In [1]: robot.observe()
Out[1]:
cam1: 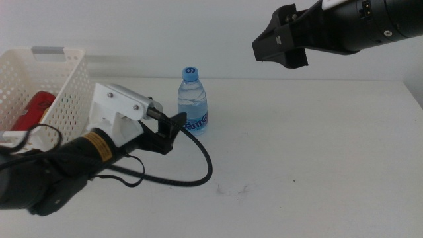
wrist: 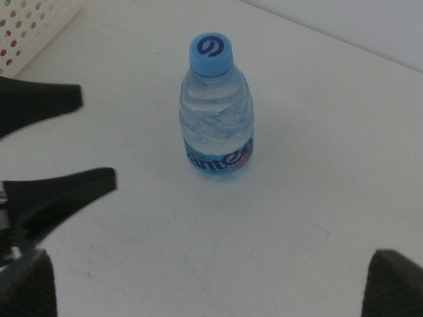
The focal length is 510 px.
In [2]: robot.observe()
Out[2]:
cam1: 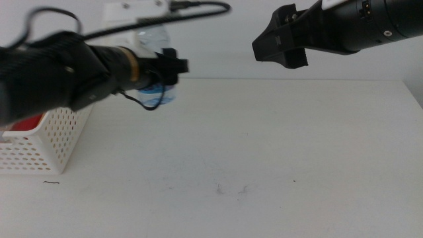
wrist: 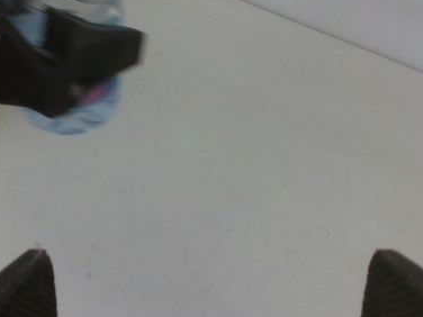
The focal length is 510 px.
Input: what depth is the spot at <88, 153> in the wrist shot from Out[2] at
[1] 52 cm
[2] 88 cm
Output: [1] 52 cm
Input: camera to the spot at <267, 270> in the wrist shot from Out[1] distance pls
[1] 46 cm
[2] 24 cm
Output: [1] 46 cm
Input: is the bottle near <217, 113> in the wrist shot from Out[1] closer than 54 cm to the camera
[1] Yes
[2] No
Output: [1] Yes
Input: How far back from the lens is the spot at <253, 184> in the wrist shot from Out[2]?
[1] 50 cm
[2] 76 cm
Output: [1] 50 cm
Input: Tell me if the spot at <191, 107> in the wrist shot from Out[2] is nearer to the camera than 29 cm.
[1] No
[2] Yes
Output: [1] No
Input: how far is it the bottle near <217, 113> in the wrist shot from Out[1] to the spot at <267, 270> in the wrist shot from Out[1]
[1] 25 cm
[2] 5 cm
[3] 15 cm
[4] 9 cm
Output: [3] 15 cm
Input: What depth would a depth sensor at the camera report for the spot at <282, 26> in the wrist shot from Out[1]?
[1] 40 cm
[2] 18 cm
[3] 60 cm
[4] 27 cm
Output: [3] 60 cm
